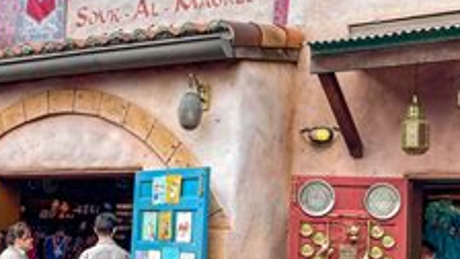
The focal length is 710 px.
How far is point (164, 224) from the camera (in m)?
5.84
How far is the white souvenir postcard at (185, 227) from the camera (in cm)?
569.7
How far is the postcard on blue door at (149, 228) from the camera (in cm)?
596.9
